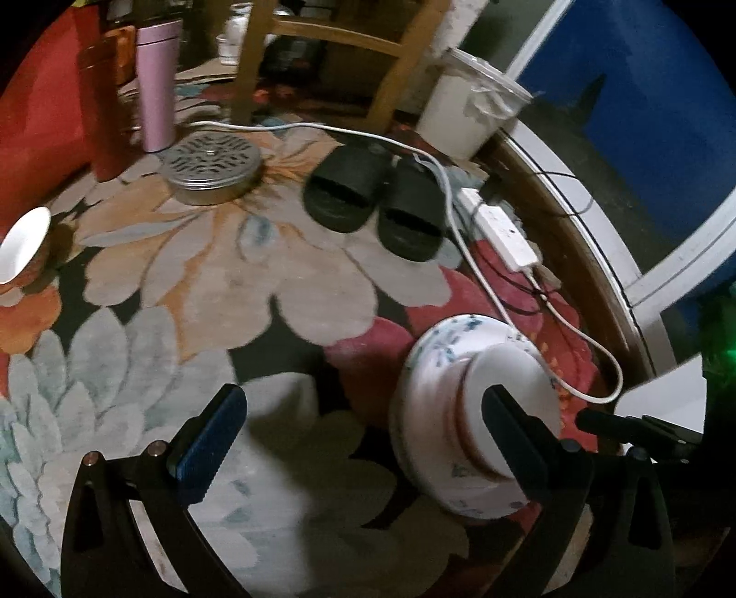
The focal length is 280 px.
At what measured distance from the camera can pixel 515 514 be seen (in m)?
0.22

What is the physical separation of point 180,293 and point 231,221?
106mm

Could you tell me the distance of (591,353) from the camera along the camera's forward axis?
430mm

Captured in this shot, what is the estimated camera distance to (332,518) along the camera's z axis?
18.8cm

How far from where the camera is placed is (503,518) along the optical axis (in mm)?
219

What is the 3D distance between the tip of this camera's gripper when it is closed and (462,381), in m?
0.08

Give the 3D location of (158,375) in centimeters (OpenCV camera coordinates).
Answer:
(-18.1, 6.0, 19.4)

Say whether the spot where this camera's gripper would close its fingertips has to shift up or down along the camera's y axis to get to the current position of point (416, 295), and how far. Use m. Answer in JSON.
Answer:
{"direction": "up", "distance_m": 0.048}

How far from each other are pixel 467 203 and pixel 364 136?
0.23 meters

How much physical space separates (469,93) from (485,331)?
50.6 cm

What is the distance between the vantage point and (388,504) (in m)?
0.21

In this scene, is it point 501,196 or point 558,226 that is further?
point 558,226

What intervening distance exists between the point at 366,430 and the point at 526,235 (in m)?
0.53

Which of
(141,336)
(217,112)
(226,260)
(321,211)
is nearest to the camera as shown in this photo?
(141,336)

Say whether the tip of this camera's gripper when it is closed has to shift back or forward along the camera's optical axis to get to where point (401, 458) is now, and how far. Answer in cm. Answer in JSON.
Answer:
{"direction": "forward", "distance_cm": 6.5}

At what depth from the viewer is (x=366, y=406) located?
0.25 meters

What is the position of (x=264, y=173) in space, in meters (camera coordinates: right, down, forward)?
(-0.142, -0.187, 0.350)

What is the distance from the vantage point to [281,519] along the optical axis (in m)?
0.17

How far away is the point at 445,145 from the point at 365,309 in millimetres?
497

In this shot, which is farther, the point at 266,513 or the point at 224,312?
the point at 224,312

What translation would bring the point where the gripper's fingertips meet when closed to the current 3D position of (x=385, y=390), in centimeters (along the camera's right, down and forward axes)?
(1.9, 4.6, 13.2)

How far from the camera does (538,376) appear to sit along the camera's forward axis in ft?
0.65

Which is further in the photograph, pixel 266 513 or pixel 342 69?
pixel 342 69

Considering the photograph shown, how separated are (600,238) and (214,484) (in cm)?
72.9

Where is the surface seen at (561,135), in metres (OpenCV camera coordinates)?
(0.460, -0.400, 0.453)

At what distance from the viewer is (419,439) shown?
0.19m

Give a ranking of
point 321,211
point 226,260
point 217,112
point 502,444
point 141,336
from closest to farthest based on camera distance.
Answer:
point 502,444, point 141,336, point 226,260, point 321,211, point 217,112
